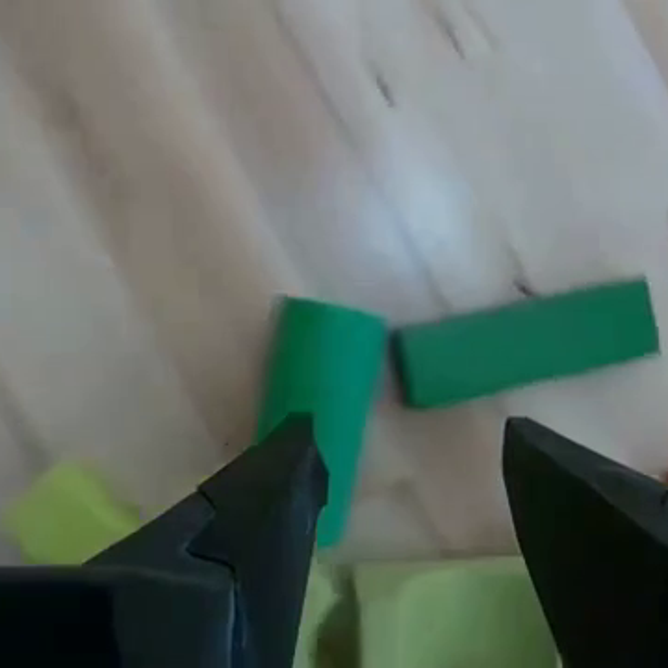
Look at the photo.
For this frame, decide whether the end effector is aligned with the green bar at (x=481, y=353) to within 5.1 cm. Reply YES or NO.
YES.
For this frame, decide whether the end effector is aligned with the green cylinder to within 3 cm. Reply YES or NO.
YES.
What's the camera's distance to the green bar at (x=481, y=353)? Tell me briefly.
The green bar at (x=481, y=353) sits about 16.9 cm away.
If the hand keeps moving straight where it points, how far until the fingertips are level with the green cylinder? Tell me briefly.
Roughly 4.8 cm.
